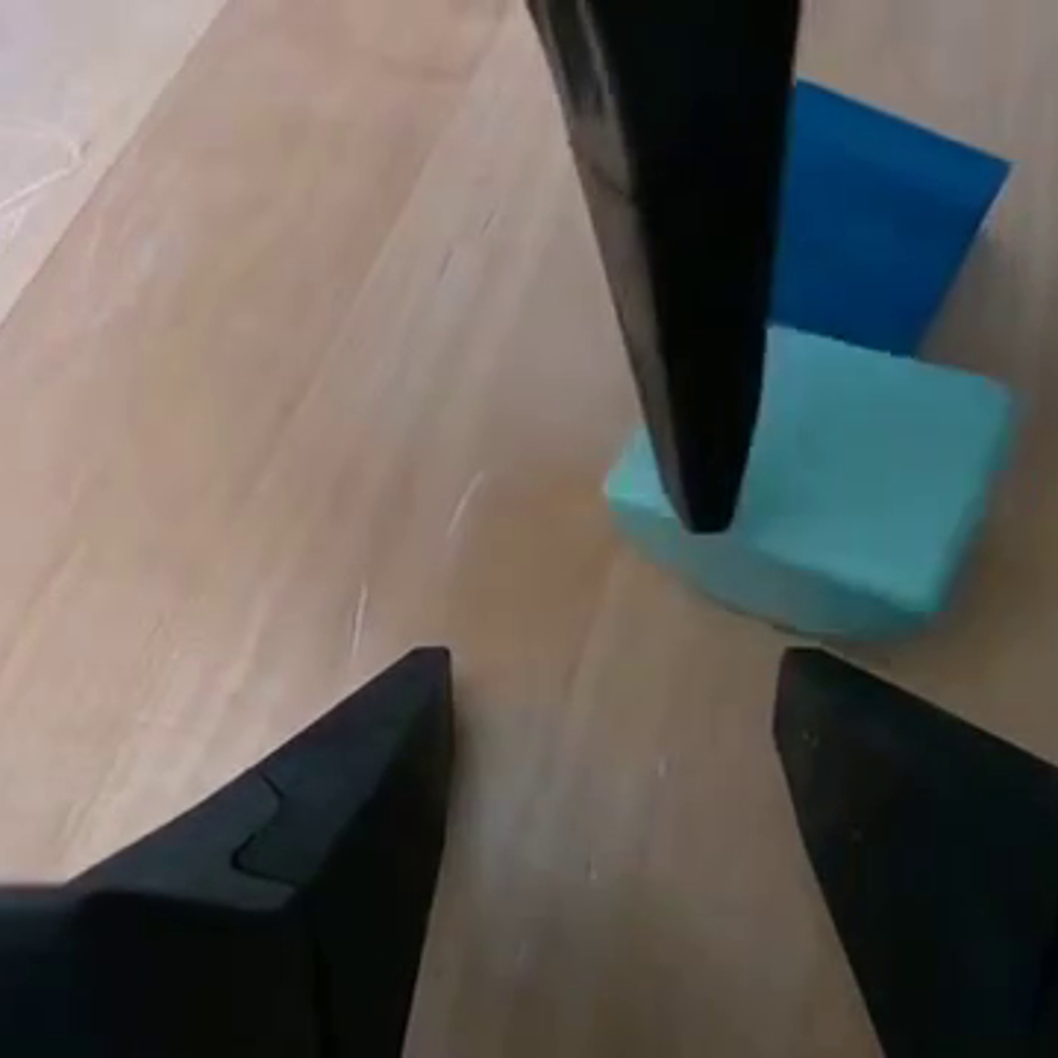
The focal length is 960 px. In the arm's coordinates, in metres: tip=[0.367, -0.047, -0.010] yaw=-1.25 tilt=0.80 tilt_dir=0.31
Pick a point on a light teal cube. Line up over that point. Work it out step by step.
Light teal cube: pixel (824, 468)
Going straight down, the gripper lands at: (609, 705)
Gap right in the picture ~ 0.021 m
Gap up in the picture ~ 0.018 m
Picture right, in the arm's axes = (cos(yaw), sin(yaw)) = (cos(-1.25), sin(-1.25)) = (0.315, -0.949)
Picture up, in the arm's axes = (-sin(yaw), cos(yaw)) = (0.949, 0.315)
Move = gap right * picture right + gap up * picture up = 0.021 * (0.315, -0.949) + 0.018 * (0.949, 0.315) = (0.024, -0.014) m
New position = tip + move = (0.367, -0.047) + (0.024, -0.014) = (0.391, -0.061) m
Length of the move = sqrt(0.024**2 + (-0.014)**2) = 0.028 m
Lined up before moving (within 0.02 m)? 0.028 >= 0.02, so no
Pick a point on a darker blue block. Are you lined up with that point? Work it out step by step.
Darker blue block: pixel (865, 204)
Going straight down, the gripper lands at: (609, 705)
Gap right in the picture ~ 0.031 m
Gap up in the picture ~ 0.055 m
Picture right, in the arm's axes = (cos(yaw), sin(yaw)) = (cos(-1.25), sin(-1.25)) = (0.315, -0.949)
Picture up, in the arm's axes = (-sin(yaw), cos(yaw)) = (0.949, 0.315)
Move = gap right * picture right + gap up * picture up = 0.031 * (0.315, -0.949) + 0.055 * (0.949, 0.315) = (0.062, -0.012) m
New position = tip + move = (0.367, -0.047) + (0.062, -0.012) = (0.429, -0.059) m
Length of the move = sqrt(0.062**2 + (-0.012)**2) = 0.063 m
Lined up (within 0.02 m)? 0.063 >= 0.02, so no
